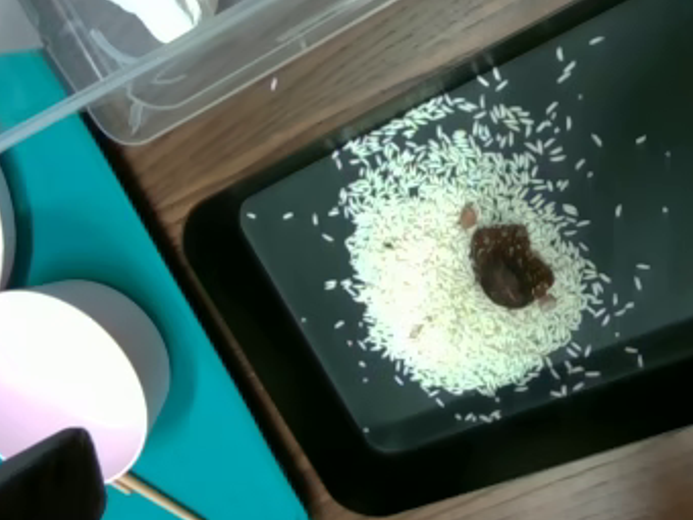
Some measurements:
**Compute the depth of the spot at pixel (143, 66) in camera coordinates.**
About 23.2 centimetres.

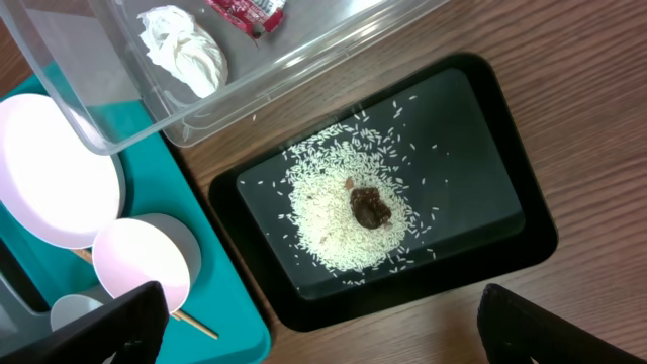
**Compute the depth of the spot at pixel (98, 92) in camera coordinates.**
About 27.7 centimetres.

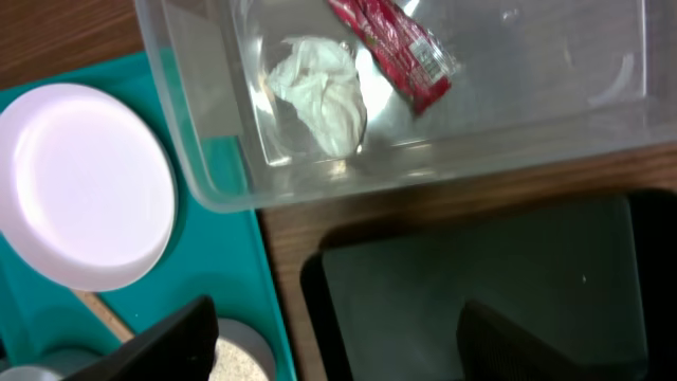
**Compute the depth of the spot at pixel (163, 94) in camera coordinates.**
About 18.8 centimetres.

